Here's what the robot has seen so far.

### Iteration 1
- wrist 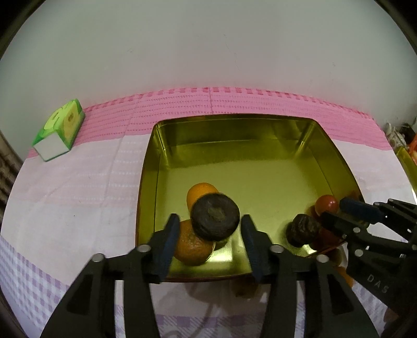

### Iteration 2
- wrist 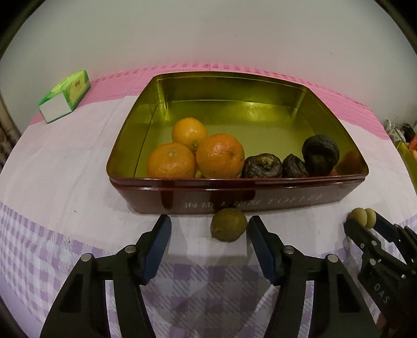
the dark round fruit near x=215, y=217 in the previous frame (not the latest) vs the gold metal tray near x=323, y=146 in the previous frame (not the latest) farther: The gold metal tray.
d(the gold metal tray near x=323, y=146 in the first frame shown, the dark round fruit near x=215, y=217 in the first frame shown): 7.6 inches.
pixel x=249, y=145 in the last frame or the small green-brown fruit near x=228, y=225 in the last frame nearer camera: The small green-brown fruit near x=228, y=225 in the last frame.
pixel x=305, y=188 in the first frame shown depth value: 7.3 inches.
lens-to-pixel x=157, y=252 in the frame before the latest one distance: 2.9 inches.
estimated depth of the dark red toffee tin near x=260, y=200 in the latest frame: 4.4 inches.
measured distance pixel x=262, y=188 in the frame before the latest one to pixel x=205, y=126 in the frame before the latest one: 4.2 inches.
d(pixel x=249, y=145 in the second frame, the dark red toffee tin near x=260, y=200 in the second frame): 3.3 inches.
